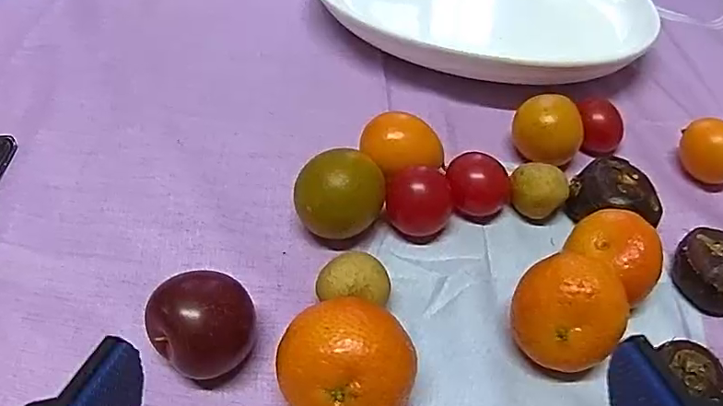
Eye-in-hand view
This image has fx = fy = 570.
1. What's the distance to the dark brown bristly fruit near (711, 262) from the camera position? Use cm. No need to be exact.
It's 22 centimetres away.
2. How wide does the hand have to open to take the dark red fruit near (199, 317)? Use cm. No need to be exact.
I'd say 4 centimetres.
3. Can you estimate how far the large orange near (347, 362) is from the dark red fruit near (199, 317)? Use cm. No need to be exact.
They're about 5 centimetres apart.
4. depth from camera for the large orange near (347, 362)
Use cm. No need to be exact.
It's about 16 centimetres away.
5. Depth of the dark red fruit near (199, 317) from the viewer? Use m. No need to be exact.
Approximately 0.18 metres.
